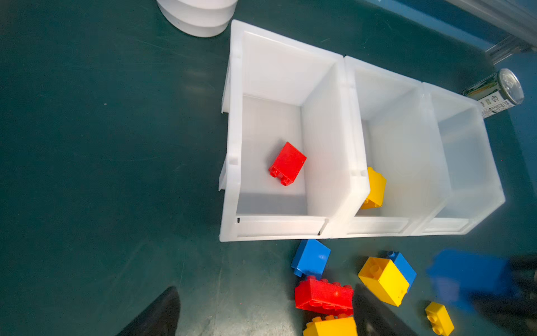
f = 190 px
To bring the yellow lego at pixel (381, 277) within the gripper's grasp, should the gripper travel toward the camera image's left side? no
Which side of the blue lego at pixel (308, 264) do I put my fingers on to slide it closer to the gripper, right or left, in the camera view? right
